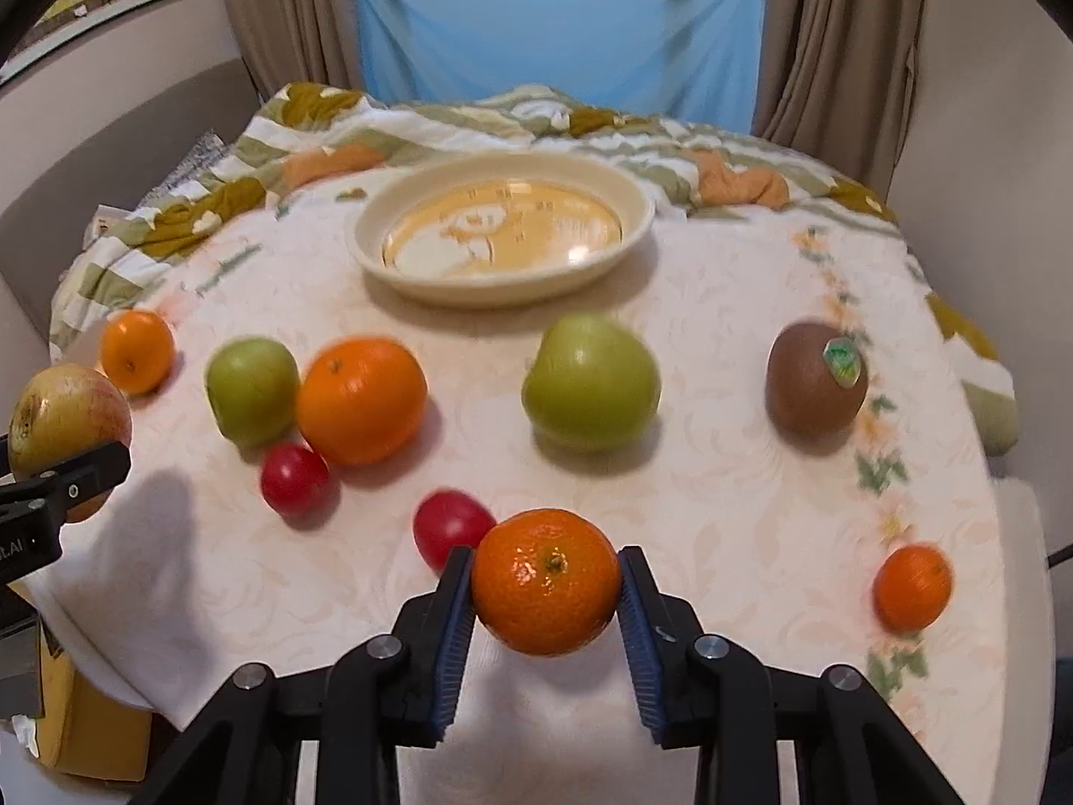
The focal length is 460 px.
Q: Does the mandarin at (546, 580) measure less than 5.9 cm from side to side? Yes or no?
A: Yes
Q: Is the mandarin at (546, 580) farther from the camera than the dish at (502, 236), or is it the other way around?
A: I think the dish.
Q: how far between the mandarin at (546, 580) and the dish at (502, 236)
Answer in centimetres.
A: I'd say 25.7 cm.
